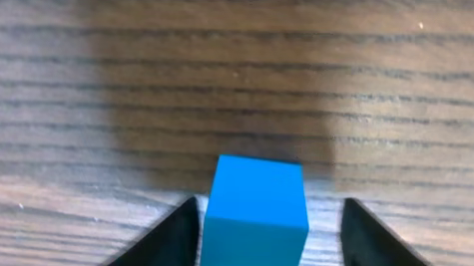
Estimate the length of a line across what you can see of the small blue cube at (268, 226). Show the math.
Physical size ~ 2.6 cm
Opposite edges: (204, 218), (307, 231)
Apparent size = sqrt((307 - 204)**2 + (231 - 218)**2) = 104 px
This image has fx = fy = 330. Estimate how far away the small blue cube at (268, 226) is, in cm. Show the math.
Distance = focal length * physical size / apparent size = 330 * 2.6 / 104 = 8.2 cm
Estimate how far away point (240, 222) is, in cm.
7.9
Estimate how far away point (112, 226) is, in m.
0.119
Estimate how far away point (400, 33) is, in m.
0.093
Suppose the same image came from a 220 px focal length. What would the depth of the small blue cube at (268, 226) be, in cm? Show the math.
Distance = focal length * physical size / apparent size = 220 * 2.6 / 104 = 5.5 cm
